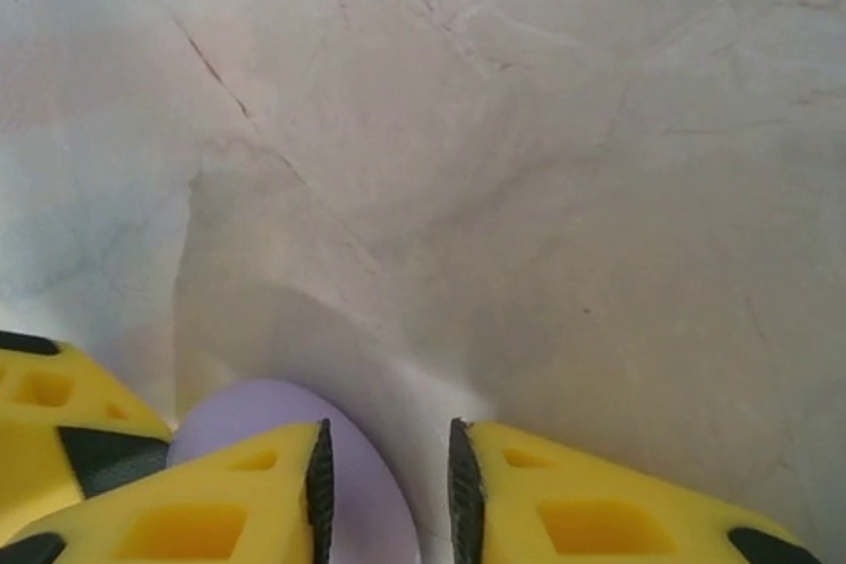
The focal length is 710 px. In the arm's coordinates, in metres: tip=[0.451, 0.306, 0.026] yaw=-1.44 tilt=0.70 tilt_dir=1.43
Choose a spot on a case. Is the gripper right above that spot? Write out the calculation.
Case: pixel (372, 550)
Going straight down, the gripper lands at: (436, 421)
Error right in the picture ≈ -0.005 m
Error up in the picture ≈ -0.020 m
Picture right, in the arm's axes = (cos(yaw), sin(yaw)) = (cos(-1.44), sin(-1.44)) = (0.130, -0.991)
Picture up, in the arm's axes = (-sin(yaw), cos(yaw)) = (0.991, 0.130)
Move = error right * picture right + error up * picture up = -0.005 * (0.130, -0.991) + (-0.020) * (0.991, 0.130) = (-0.020, 0.002) m
New position = tip + move = (0.451, 0.306) + (-0.020, 0.002) = (0.431, 0.308) m
Length of the move = sqrt((-0.020)^2 + 0.002^2) = 0.02010 m
Lined up (within 0.02 m)? 0.02010 >= 0.02, so no
